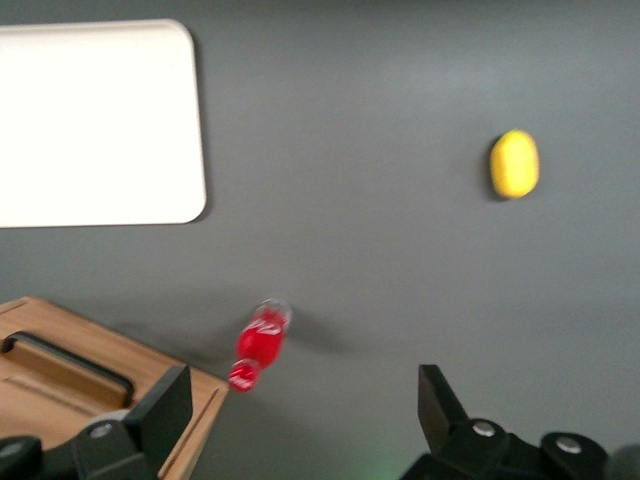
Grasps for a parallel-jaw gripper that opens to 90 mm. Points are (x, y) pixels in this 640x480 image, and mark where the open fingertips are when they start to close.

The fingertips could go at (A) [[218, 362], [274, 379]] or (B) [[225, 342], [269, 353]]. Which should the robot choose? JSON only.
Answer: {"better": "A", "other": "misses"}

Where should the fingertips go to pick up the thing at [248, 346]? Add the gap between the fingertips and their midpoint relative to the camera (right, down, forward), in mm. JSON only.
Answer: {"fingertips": [[226, 360], [269, 370]], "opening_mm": 49, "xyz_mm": [-84, 138, 425]}

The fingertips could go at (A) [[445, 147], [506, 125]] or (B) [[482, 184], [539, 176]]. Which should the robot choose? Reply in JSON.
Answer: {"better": "B", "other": "slips"}

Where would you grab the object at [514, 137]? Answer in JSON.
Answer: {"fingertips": [[476, 172], [542, 160]]}

